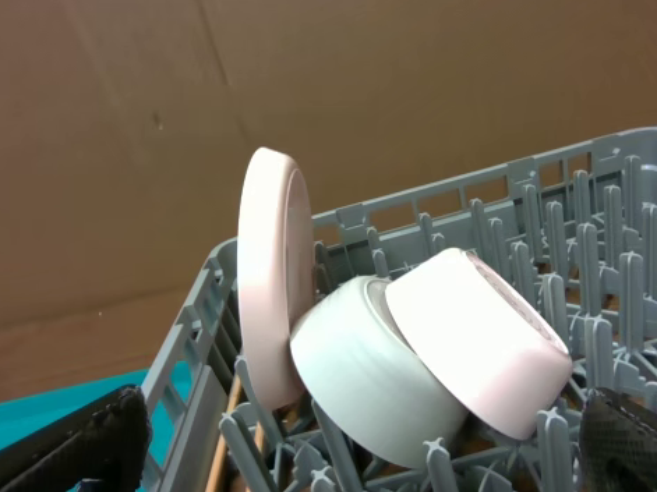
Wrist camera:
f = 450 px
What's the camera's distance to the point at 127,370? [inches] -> 20.3 in
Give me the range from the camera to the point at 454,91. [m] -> 0.536 m
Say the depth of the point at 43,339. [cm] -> 65.3 cm
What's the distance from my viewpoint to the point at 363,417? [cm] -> 22.1 cm
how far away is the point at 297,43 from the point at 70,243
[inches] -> 16.8 in
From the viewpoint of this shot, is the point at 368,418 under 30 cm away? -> Yep
